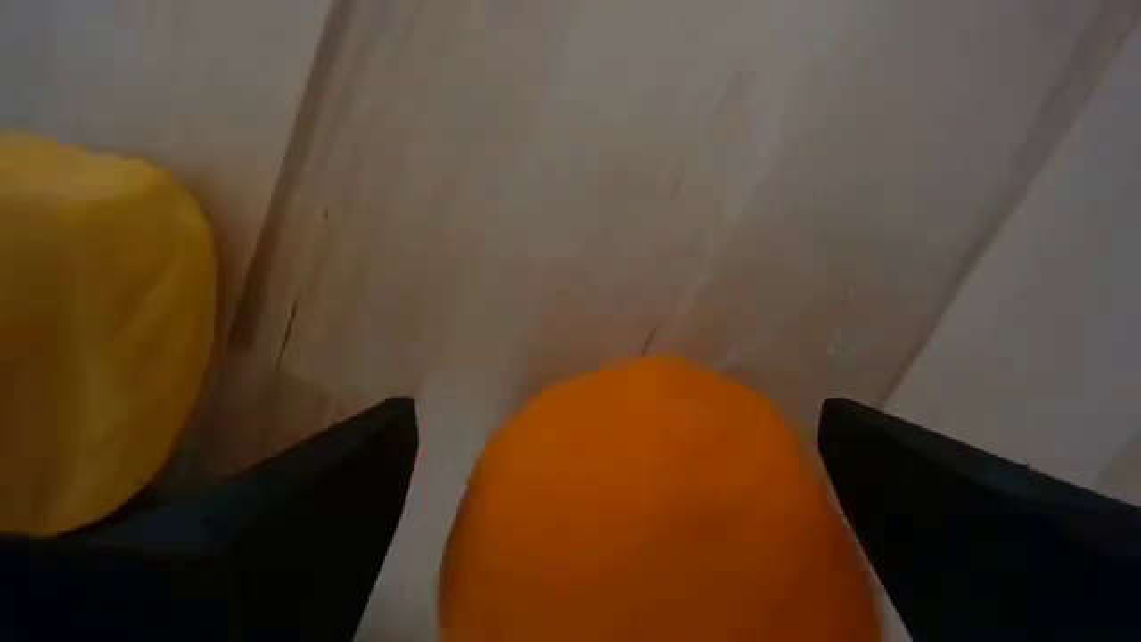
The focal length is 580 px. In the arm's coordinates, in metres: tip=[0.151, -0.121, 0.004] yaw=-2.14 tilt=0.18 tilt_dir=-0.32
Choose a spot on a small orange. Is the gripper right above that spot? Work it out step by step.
Small orange: at (660, 491)
Where the gripper would land: (628, 427)
Offset right in the image ≈ 0.004 m
Offset up in the image ≈ -0.002 m
Image right, in the arm's axes = (cos(yaw), sin(yaw)) = (cos(-2.14), sin(-2.14)) = (-0.539, -0.842)
Image up, in the arm's axes = (-sin(yaw), cos(yaw)) = (0.842, -0.539)
Move = offset right · image right + offset up · image up = 0.004 · (-0.539, -0.842) + (-0.002) · (0.842, -0.539) = (-0.004, -0.002) m
Goal = tip + move = (0.151, -0.121) + (-0.004, -0.002) = (0.147, -0.123) m
Length of the move = √((-0.004)² + (-0.002)²) = 0.004 m
Lined up (within 0.02 m)? 0.004 < 0.02, so yes
